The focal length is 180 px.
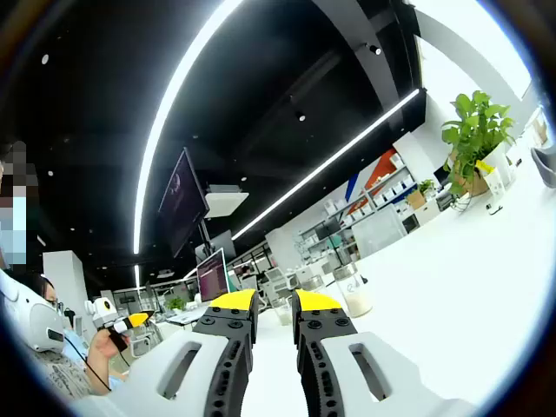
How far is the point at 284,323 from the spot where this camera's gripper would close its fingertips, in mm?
470

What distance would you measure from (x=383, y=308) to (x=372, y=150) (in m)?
5.220

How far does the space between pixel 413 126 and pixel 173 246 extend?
19.614 feet

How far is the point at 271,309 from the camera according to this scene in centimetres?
80.6

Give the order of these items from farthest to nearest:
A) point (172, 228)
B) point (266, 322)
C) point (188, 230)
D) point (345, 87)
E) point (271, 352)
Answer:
point (345, 87) → point (172, 228) → point (188, 230) → point (266, 322) → point (271, 352)

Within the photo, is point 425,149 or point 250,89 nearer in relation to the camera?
point 250,89

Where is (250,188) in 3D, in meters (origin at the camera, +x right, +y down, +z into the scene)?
(-0.585, -0.439, 4.181)

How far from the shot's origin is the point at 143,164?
5.841ft

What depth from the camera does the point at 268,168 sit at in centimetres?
370.2

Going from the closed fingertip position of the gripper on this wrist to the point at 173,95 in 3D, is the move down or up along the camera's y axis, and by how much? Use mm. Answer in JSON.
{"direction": "up", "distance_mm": 1090}

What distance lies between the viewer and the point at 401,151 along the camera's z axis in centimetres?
414.2

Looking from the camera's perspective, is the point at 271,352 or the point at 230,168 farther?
the point at 230,168

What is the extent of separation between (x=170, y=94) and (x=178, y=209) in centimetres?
119.4

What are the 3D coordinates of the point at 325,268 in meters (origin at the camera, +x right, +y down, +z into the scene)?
(1.080, 1.316, 3.769)

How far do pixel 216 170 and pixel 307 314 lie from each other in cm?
340.7

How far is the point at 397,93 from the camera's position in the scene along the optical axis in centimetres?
254.3

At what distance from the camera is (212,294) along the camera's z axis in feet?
2.603

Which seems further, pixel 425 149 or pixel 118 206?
pixel 425 149

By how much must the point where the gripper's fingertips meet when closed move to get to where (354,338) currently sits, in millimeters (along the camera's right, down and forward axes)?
(21, -2, -72)

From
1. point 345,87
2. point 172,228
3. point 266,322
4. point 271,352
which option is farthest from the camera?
point 345,87

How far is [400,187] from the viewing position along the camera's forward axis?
4.019 m

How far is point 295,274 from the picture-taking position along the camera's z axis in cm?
365.0

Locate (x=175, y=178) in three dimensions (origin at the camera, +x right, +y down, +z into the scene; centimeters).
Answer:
(-52.6, -15.5, 85.4)

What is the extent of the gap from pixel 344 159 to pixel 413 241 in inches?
168.06

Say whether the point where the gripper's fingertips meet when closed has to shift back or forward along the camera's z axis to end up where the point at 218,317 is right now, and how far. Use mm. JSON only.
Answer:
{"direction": "back", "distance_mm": 56}

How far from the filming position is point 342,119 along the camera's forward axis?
3.127m

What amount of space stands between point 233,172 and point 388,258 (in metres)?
3.182
